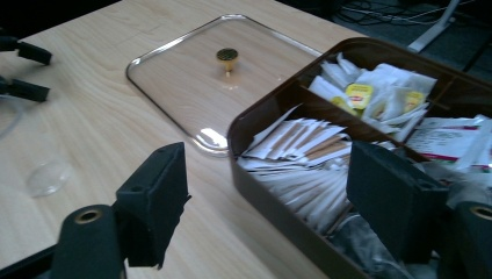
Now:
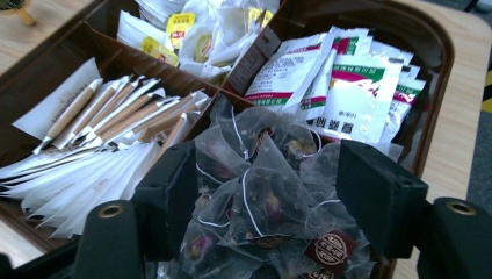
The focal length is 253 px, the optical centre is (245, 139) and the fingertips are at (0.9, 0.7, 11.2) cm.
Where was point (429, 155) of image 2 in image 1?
out of view
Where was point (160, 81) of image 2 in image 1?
[346, 128]
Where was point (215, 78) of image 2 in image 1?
[389, 135]
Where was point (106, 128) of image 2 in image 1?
[310, 152]
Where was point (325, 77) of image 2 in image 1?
[486, 151]
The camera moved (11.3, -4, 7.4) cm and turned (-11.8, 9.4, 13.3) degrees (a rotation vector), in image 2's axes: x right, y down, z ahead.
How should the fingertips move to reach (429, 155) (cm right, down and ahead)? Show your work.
Same point in image 1: out of view, so can't triangulate
Depth by eye ≈ 20.3 cm
Right of the camera = (x - centre x) × depth / focal length = (429 - 245) × 20.3 / 253 = 14.8 cm
Down from the camera = (y - centre y) × depth / focal length = (155 - 139) × 20.3 / 253 = 1.3 cm
Offset = (right, down, depth) - fingertips = (14.8, 1.3, 20.3) - (0.9, 0.7, 11.2) = (13.9, 0.6, 9.1) cm
Between the fingers? no
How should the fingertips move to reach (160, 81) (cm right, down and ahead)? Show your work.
Same point in image 1: (346, 128)
Lens distortion: small
With the camera's turn undone = (346, 128) rotated by (11.8, -9.4, -13.3) degrees = (292, 58)
Parallax in x = 292 - 160 = 132 px
Pixels from centre = 292 - 245 = 47 px
Depth = (focal length × move right - pixels from centre × move ahead) / parallax = (253 × 11.3 - 47 × 7.4) / 132 = (2858.9 - 347.8) / 132 = 2511.1 / 132 = 19.0 cm
Right of the camera = (x - centre x) × depth / focal length = (160 - 245) × 19.0 / 253 = -6.4 cm
Down from the camera = (y - centre y) × depth / focal length = (81 - 139) × 19.0 / 253 = -4.4 cm
Offset = (right, down, depth) - fingertips = (-6.4, -4.4, 19.0) - (0.9, 0.7, 11.2) = (-7.3, -5.1, 7.8) cm
Between the fingers? no
